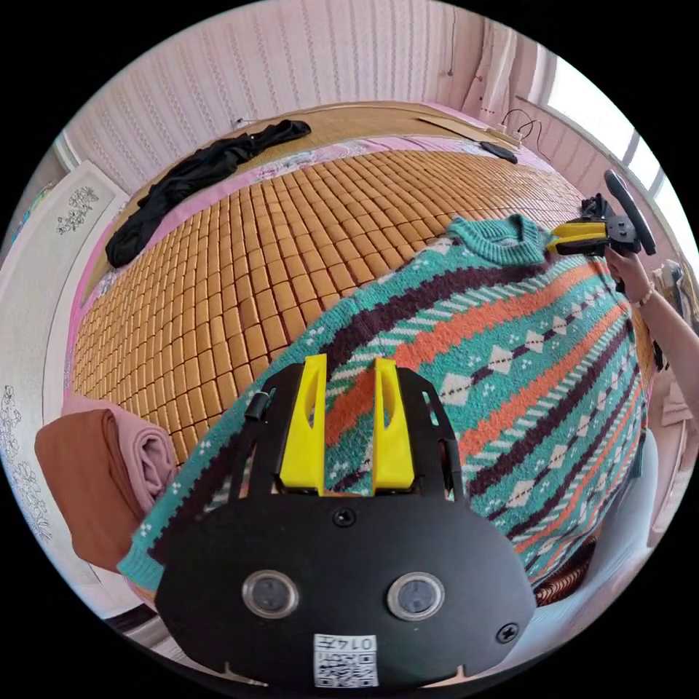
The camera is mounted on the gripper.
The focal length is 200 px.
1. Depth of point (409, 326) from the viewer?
0.185m
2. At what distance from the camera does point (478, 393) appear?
0.167m
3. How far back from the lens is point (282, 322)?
0.215m
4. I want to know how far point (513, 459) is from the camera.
0.147m
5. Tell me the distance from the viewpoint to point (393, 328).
0.184m
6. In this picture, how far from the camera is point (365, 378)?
0.165m
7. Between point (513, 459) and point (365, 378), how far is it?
0.167m
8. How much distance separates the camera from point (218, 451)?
0.157m
